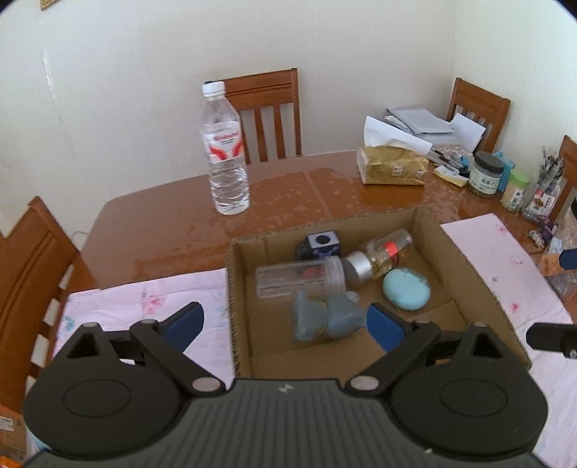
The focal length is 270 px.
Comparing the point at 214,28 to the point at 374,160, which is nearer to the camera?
the point at 374,160

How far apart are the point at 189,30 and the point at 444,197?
1.10 metres

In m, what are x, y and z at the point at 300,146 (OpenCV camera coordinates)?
(0.067, -0.434, 1.167)

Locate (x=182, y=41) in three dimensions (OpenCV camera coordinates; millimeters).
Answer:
(-423, -823, 815)

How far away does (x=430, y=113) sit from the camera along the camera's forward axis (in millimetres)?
1127

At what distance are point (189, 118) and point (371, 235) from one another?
1040 mm

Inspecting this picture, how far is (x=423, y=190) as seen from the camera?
47.6cm

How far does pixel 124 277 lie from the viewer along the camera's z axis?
370 millimetres

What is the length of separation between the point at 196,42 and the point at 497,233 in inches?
46.84

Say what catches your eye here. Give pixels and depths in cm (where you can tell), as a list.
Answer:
- shallow cardboard box [468, 266]: 24.2 cm
- pale blue round case [405, 289]: 27.7 cm
- silver cap [359, 268]: 28.7 cm
- clear jar [299, 279]
- gold tissue pack [393, 165]: 46.5 cm
- grey toy animal [324, 316]: 23.6 cm

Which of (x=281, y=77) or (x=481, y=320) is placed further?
(x=281, y=77)

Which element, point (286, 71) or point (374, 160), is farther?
point (286, 71)

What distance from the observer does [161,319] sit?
307 millimetres

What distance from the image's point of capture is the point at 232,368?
259 millimetres

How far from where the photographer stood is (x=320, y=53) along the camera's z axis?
973 mm

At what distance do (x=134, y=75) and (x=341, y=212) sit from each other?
1.07 metres

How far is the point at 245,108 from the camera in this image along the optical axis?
102.1 centimetres

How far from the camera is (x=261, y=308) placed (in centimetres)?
30.2
